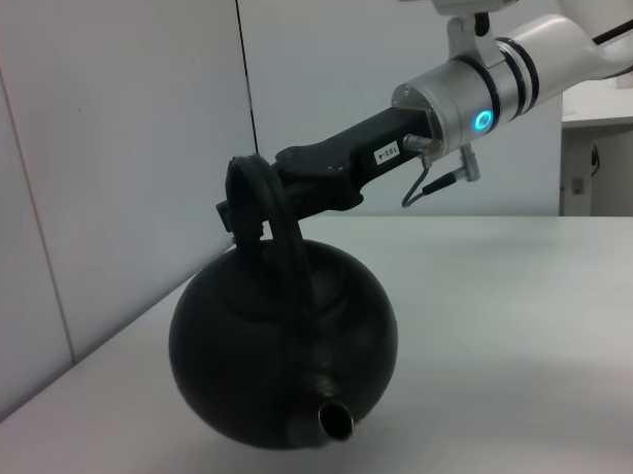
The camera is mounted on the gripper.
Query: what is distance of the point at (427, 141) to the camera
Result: 40.1 cm
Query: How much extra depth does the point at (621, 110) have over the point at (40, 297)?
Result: 107.8 cm
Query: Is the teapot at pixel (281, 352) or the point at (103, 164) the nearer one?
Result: The teapot at pixel (281, 352)
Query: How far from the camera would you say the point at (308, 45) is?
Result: 84.1 cm
